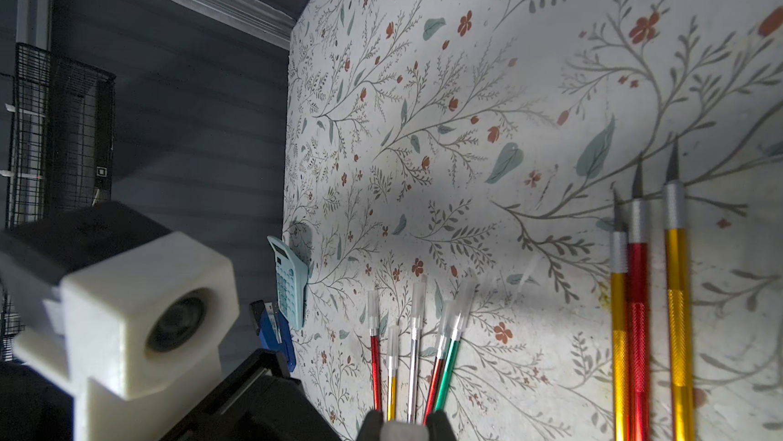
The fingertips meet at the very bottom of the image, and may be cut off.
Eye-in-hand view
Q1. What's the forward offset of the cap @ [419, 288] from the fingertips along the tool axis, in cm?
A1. I'd say 19 cm.

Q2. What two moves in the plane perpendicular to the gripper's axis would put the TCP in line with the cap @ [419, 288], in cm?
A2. Go 1 cm to the right and 7 cm down.

